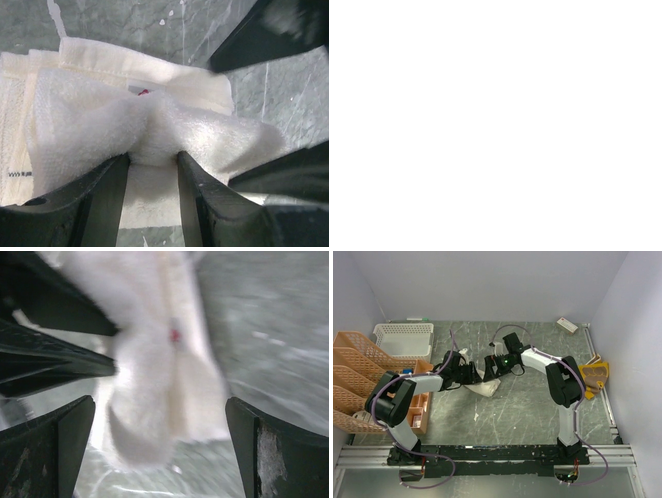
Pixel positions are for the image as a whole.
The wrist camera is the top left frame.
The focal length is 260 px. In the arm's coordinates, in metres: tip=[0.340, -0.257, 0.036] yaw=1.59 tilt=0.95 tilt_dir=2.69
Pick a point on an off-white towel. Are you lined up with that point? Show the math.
Off-white towel: at (82, 118)
Where the gripper would land, going straight down: (150, 155)
Gap right in the image ≈ -0.040 m
Gap up in the image ≈ 0.022 m
Image right, in the arm's axes = (cos(yaw), sin(yaw)) = (cos(1.59), sin(1.59)) = (-0.019, 1.000)
Image up, in the arm's axes = (-sin(yaw), cos(yaw)) = (-1.000, -0.019)
Move = gap right × image right + gap up × image up = -0.040 × (-0.019, 1.000) + 0.022 × (-1.000, -0.019) = (-0.021, -0.040) m
Target = tip + move = (0.340, -0.257) + (-0.021, -0.040) = (0.319, -0.297) m
Distance to move = √((-0.021)² + (-0.040)²) = 0.045 m
Lined up (within 0.02 m)? 0.045 ≥ 0.02, so no
